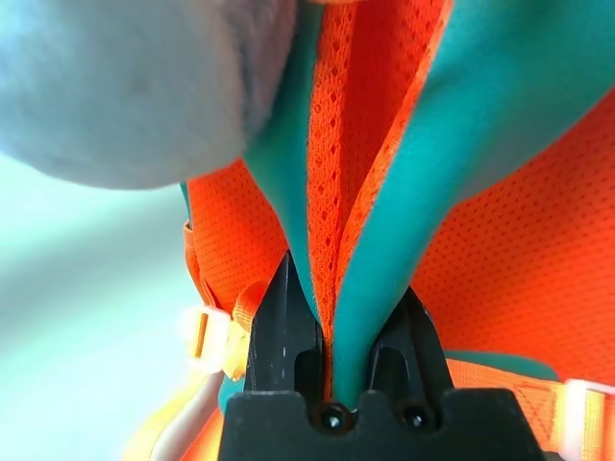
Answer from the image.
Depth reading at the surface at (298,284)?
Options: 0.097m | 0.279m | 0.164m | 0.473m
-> 0.097m
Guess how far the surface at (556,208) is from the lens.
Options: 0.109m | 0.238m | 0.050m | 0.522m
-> 0.109m
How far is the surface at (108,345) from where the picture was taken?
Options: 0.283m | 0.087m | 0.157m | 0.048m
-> 0.283m
